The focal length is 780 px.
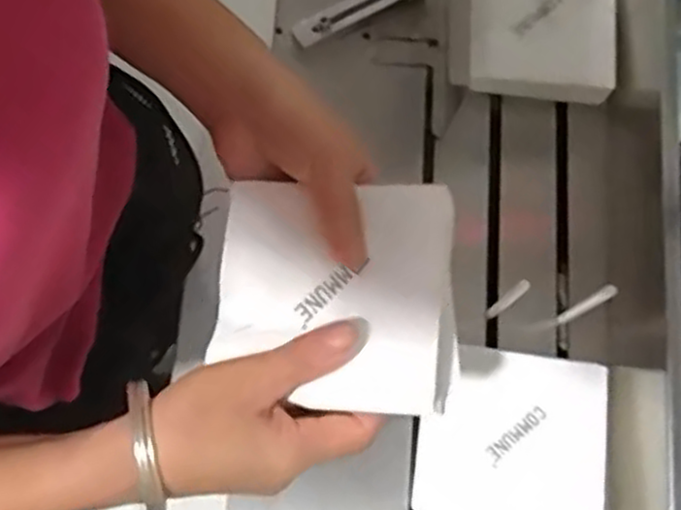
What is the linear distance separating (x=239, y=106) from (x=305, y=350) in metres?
0.134

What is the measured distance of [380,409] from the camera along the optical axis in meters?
0.384

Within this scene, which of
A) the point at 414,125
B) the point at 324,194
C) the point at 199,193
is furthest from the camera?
the point at 414,125

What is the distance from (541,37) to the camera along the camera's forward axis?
0.617 meters

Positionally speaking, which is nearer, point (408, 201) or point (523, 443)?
point (408, 201)

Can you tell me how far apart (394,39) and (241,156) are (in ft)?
0.854

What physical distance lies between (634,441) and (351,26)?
370 mm

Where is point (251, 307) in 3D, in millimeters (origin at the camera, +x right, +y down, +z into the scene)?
(-47, 28, 409)

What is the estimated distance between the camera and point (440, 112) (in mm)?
618

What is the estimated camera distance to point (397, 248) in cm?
41.1

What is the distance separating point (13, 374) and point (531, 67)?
424 millimetres

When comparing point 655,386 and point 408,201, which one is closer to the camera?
point 408,201

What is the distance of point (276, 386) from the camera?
14.29 inches

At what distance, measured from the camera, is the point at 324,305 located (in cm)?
40.9

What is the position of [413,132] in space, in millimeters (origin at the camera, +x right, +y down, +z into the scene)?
(56, -97, 625)

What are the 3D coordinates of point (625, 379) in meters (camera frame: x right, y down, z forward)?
(0.194, 0.086, 0.561)

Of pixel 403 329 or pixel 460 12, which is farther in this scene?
pixel 460 12

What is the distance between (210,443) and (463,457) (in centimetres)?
23.1

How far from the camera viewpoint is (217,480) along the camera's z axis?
0.362 metres

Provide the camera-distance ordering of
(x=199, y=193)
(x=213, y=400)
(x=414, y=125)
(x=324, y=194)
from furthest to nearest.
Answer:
(x=414, y=125) > (x=199, y=193) > (x=324, y=194) > (x=213, y=400)

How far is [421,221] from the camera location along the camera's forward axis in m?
0.411

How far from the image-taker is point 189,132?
0.532 meters

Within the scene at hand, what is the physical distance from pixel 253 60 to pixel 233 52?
0.45 inches
